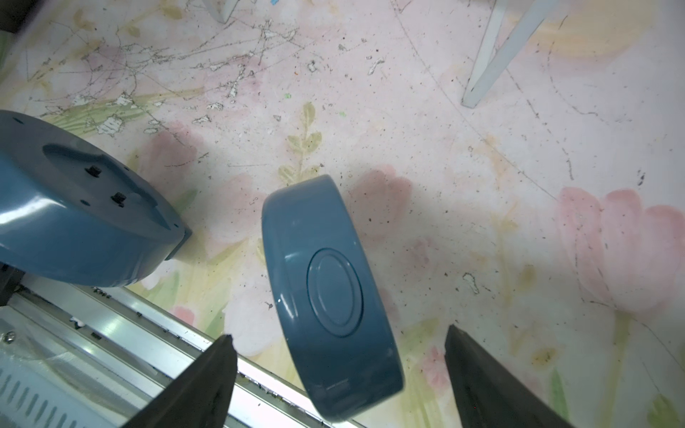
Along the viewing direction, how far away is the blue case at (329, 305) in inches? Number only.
3.5
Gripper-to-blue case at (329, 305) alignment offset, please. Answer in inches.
left by 0.2, then up by 0.7
